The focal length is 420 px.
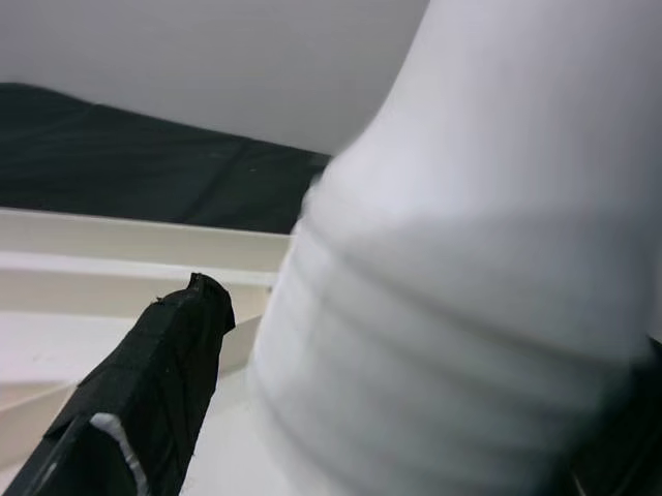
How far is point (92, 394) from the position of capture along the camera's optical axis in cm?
6.0

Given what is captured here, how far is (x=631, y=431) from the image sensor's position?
0.214 ft

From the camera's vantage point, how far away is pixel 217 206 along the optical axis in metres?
0.465

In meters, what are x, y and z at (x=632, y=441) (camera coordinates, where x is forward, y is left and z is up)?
(0.065, -0.045, -0.030)

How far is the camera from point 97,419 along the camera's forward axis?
5.7cm

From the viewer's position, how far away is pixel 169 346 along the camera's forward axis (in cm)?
7.0

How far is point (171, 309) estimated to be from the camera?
7.8 centimetres

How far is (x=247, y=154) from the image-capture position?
564 mm

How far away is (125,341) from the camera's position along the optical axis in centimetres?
7.0

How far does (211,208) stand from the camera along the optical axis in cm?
46.0

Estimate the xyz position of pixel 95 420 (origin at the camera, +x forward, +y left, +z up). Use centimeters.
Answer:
(5.7, 3.2, -2.3)

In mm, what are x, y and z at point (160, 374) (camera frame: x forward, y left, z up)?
(67, 27, -20)
